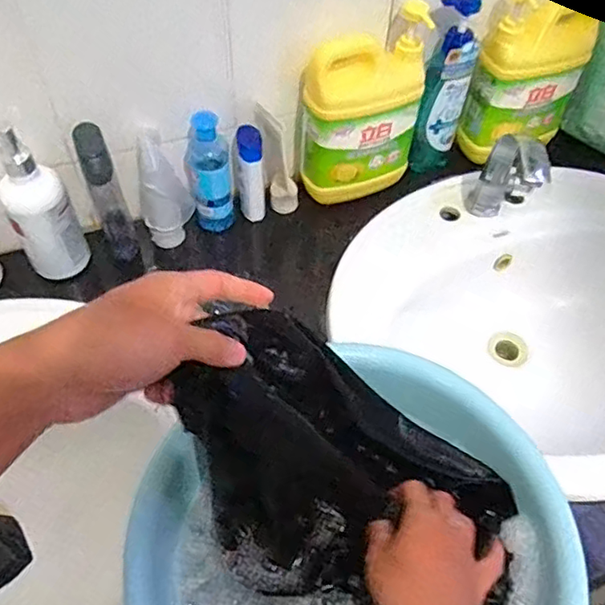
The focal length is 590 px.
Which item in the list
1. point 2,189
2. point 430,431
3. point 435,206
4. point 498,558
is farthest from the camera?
point 435,206

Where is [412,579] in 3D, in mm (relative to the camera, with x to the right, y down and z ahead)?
(76, 190, 407)

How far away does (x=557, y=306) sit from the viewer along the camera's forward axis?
2.681 ft

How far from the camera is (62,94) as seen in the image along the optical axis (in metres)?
0.64

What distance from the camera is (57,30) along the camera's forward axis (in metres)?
0.60

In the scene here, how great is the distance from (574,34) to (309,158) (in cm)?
36.1

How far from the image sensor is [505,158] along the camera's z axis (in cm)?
74.4

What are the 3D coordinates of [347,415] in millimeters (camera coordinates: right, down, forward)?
(36, 92, 484)

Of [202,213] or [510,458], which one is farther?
[202,213]

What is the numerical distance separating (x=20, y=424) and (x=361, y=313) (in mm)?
485

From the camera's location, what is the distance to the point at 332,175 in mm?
762

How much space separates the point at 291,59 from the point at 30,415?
1.790 ft

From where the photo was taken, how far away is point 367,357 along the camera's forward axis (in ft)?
1.73

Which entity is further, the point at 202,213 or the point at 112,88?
the point at 202,213

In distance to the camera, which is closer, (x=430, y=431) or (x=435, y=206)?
(x=430, y=431)

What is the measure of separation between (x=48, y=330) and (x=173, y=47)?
0.45m

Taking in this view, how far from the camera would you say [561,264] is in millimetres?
820

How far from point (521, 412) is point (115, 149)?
63.3 cm

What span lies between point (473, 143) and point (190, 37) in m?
0.41

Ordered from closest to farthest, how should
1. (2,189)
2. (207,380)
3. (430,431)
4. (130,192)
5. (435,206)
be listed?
(207,380)
(430,431)
(2,189)
(130,192)
(435,206)

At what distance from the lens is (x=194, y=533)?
1.670ft

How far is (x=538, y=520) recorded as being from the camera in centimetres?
47.8

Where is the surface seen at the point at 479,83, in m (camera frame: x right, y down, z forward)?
(0.232, -0.286, 0.777)
